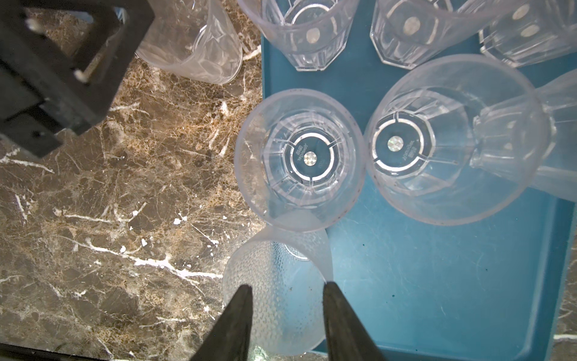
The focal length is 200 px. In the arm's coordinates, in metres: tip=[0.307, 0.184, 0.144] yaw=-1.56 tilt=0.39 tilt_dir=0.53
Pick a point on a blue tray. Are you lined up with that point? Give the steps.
Blue tray: at (451, 292)
Spot straight below the gripper: (312, 213)
Error right in the picture: about 0.142 m
Error up in the picture: about -0.069 m
Picture right, in the arm's axes = (cos(yaw), sin(yaw)) = (cos(-1.56), sin(-1.56)) = (0.011, -1.000)
Picture up, in the arm's axes = (-sin(yaw), cos(yaw)) = (1.000, 0.011)
Move = error right * picture right + error up * picture up = 0.142 * (0.011, -1.000) + (-0.069) * (1.000, 0.011) = (-0.067, -0.143) m
Target = tip + move = (0.307, 0.184) + (-0.067, -0.143) = (0.240, 0.041) m
Distance to move = sqrt((-0.067)^2 + (-0.143)^2) = 0.158 m
Lined up (within 0.02 m)? 0.158 >= 0.02, so no
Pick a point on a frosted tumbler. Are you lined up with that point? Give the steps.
Frosted tumbler: at (177, 45)
Spot straight below the gripper: (312, 213)
Error right in the picture: about -0.155 m
Error up in the picture: about 0.173 m
Picture right, in the arm's axes = (cos(yaw), sin(yaw)) = (cos(-1.56), sin(-1.56)) = (0.011, -1.000)
Picture up, in the arm's axes = (-sin(yaw), cos(yaw)) = (1.000, 0.011)
Move = error right * picture right + error up * picture up = -0.155 * (0.011, -1.000) + 0.173 * (1.000, 0.011) = (0.171, 0.157) m
Target = tip + move = (0.307, 0.184) + (0.171, 0.157) = (0.478, 0.341) m
Distance to move = sqrt(0.171^2 + 0.157^2) = 0.232 m
Lined up (within 0.02 m)? 0.232 >= 0.02, so no
